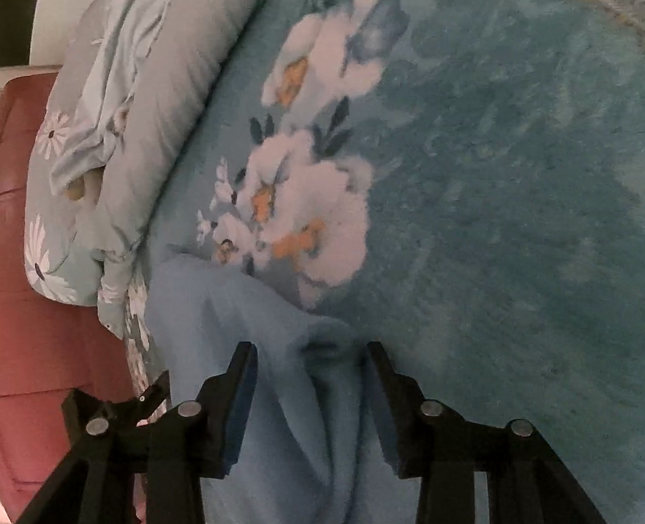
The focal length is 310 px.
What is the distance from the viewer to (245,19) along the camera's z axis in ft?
0.556

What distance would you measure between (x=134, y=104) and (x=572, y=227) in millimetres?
396

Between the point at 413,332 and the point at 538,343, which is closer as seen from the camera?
the point at 538,343

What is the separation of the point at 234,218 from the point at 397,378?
0.495 feet

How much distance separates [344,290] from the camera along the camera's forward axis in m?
0.133

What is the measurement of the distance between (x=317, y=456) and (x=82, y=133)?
1.669 ft

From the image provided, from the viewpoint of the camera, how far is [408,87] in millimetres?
101

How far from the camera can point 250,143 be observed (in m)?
0.184

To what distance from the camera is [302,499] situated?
0.411 feet

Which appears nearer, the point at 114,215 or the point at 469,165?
the point at 469,165

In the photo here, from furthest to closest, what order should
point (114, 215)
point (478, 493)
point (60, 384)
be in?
point (60, 384) > point (114, 215) > point (478, 493)

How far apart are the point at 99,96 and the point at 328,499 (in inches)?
20.52

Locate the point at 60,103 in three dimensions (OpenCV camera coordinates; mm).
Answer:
(-667, -419, 523)

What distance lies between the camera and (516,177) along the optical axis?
77mm

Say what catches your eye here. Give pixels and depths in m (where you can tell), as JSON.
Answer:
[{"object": "red padded headboard", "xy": [19, 302]}, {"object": "bedspread", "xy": [538, 226], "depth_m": 0.073}]

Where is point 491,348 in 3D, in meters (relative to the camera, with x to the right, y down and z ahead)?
(0.053, 0.026, 0.086)

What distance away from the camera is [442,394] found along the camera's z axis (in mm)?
99

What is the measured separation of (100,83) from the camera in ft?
1.020
